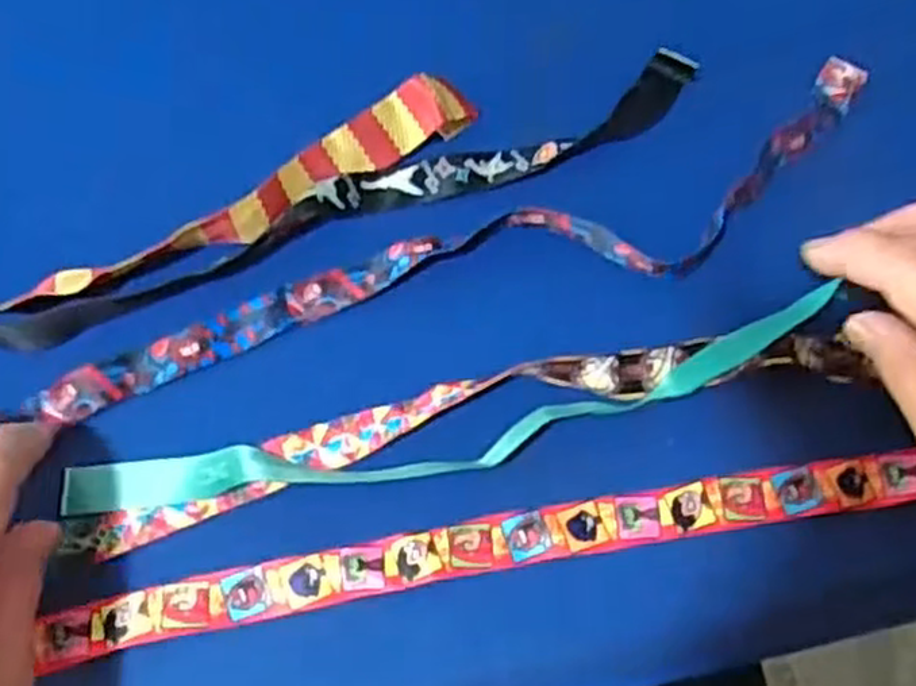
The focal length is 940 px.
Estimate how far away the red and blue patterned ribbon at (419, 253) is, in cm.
40.5
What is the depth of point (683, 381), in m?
0.36
